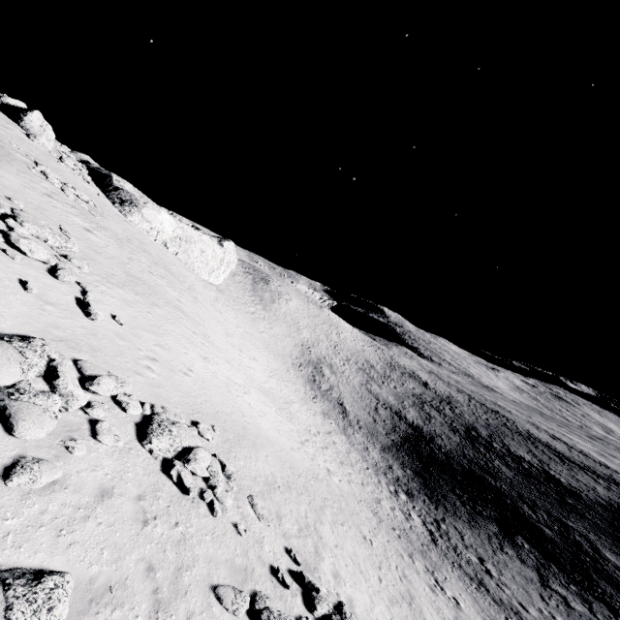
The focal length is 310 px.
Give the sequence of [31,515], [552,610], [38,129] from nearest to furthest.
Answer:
[31,515] < [552,610] < [38,129]

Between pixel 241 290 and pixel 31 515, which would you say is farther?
pixel 241 290

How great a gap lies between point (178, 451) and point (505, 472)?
55.4 metres

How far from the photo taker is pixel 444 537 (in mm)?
28422

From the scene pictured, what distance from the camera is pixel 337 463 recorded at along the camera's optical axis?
30.6 meters

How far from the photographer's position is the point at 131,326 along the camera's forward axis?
16.1 metres

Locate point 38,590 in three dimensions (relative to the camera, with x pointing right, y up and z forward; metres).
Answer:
(-4.09, -4.22, 4.66)

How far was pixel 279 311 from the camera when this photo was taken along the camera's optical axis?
6700 centimetres

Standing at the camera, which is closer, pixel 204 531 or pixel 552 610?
pixel 204 531

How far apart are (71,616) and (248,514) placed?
720 centimetres

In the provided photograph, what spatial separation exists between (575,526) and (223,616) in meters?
51.5

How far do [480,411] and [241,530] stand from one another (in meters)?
82.4

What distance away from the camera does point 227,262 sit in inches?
2125

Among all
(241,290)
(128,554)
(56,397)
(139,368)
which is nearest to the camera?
(128,554)

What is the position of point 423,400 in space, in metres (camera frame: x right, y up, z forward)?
(25.11, -19.98, 68.38)

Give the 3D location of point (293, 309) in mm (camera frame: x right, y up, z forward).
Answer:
(-3982, 114, 72812)

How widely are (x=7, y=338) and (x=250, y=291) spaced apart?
187ft

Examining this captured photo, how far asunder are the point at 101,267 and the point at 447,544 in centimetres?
3470

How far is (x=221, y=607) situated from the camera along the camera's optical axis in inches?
281

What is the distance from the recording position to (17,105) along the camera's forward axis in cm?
3319

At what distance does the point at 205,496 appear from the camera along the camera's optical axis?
10.1 meters

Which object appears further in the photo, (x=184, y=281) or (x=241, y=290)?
(x=241, y=290)

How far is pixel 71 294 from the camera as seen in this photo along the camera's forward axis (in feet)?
45.2
